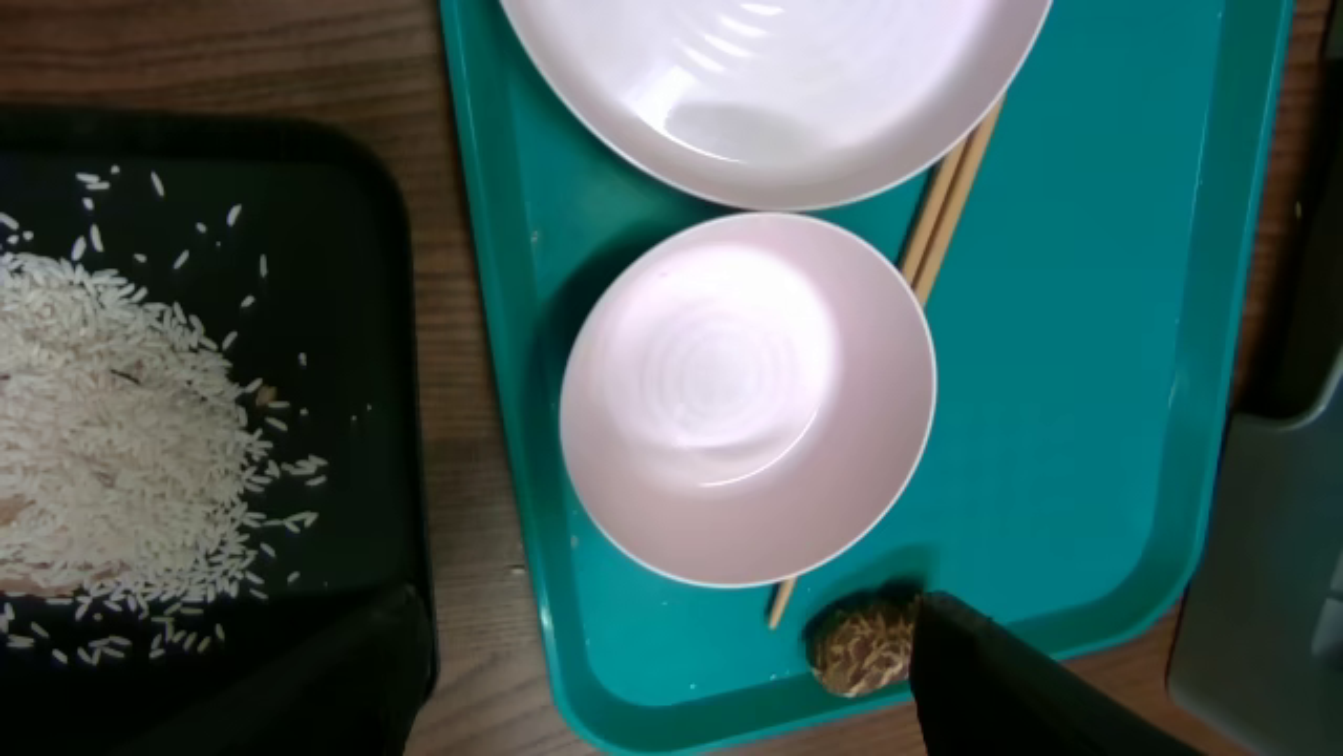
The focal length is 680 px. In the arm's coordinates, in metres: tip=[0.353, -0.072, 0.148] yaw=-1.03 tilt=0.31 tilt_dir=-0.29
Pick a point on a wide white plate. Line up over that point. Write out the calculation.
Wide white plate: at (781, 103)
Where the gripper would land: (580, 392)
Gap right in the image ≈ 0.071 m
Gap up in the image ≈ 0.089 m
Image right, in the arm's axes = (cos(yaw), sin(yaw)) = (cos(-1.03), sin(-1.03)) = (0.515, -0.857)
Image up, in the arm's axes = (-sin(yaw), cos(yaw)) = (0.857, 0.515)
Move = gap right * image right + gap up * image up = 0.071 * (0.515, -0.857) + 0.089 * (0.857, 0.515) = (0.113, -0.015) m
Goal = tip + move = (0.353, -0.072) + (0.113, -0.015) = (0.466, -0.087) m
Distance to move = sqrt(0.113^2 + (-0.015)^2) = 0.114 m
Lined up before the move (within 0.02 m)? 0.114 >= 0.02, so no
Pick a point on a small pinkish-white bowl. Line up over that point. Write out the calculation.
Small pinkish-white bowl: at (748, 395)
Where the gripper would land: (580, 392)
Gap right in the image ≈ 0.062 m
Gap up in the image ≈ -0.011 m
Image right, in the arm's axes = (cos(yaw), sin(yaw)) = (cos(-1.03), sin(-1.03)) = (0.515, -0.857)
Image up, in the arm's axes = (-sin(yaw), cos(yaw)) = (0.857, 0.515)
Move = gap right * image right + gap up * image up = 0.062 * (0.515, -0.857) + (-0.011) * (0.857, 0.515) = (0.023, -0.059) m
Goal = tip + move = (0.353, -0.072) + (0.023, -0.059) = (0.376, -0.131) m
Distance to move = sqrt(0.023^2 + (-0.059)^2) = 0.063 m
Lined up before the move (within 0.02 m)? 0.063 >= 0.02, so no
